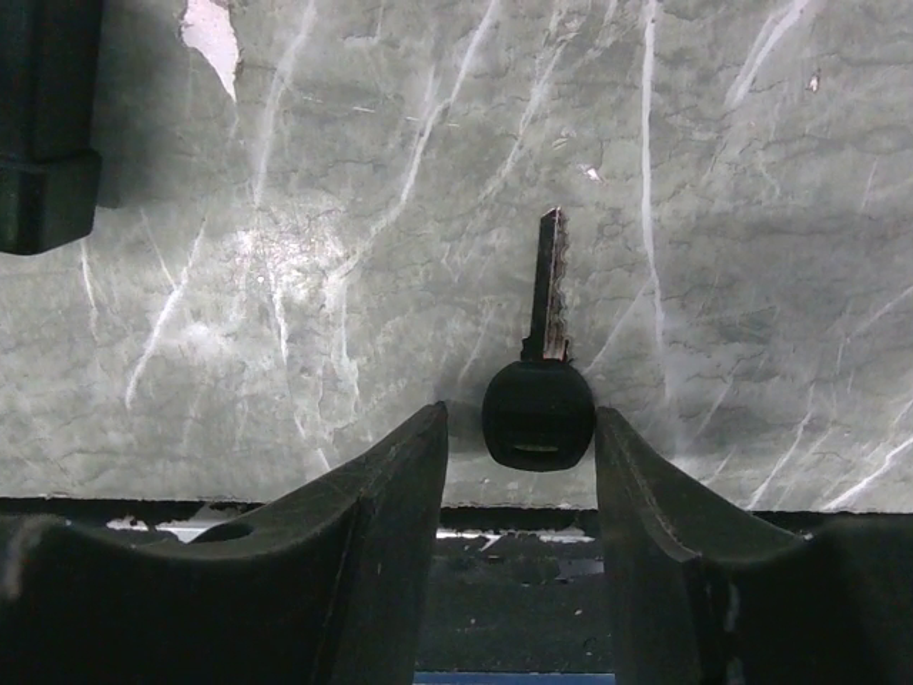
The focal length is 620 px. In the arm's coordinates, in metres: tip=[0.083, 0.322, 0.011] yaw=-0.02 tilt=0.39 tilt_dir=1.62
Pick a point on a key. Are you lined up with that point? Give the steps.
Key: pixel (539, 415)
Spot straight below the gripper: (519, 417)
Error right in the image ≈ 0.005 m
Error up in the image ≈ 0.002 m
Image right, in the arm's axes = (cos(yaw), sin(yaw)) = (cos(-0.02), sin(-0.02)) = (1.000, -0.020)
Image up, in the arm's axes = (-sin(yaw), cos(yaw)) = (0.020, 1.000)
Move = error right * image right + error up * image up = 0.005 * (1.000, -0.020) + 0.002 * (0.020, 1.000) = (0.005, 0.002) m
Goal = tip + move = (0.083, 0.322) + (0.005, 0.002) = (0.088, 0.324) m
Length of the move = sqrt(0.005^2 + 0.002^2) = 0.005 m
Lined up (within 0.02 m)? 0.005 < 0.02, so yes
